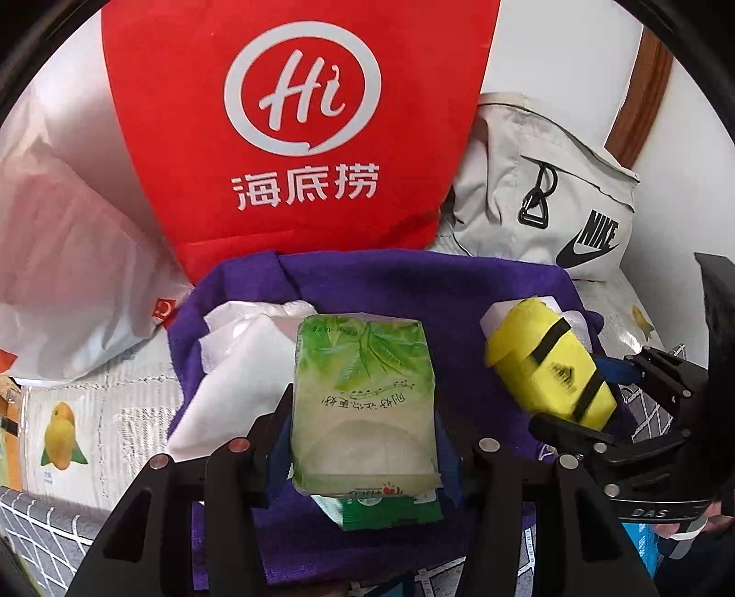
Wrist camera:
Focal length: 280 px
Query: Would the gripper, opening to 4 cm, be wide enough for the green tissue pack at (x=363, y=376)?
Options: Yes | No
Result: No
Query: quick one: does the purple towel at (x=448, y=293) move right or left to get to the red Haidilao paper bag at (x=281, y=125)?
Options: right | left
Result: left
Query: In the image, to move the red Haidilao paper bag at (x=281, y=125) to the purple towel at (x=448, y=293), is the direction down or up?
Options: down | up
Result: down
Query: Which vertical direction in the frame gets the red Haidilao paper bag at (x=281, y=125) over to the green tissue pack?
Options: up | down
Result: down
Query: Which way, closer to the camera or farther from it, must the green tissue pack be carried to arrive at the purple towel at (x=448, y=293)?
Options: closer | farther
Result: farther
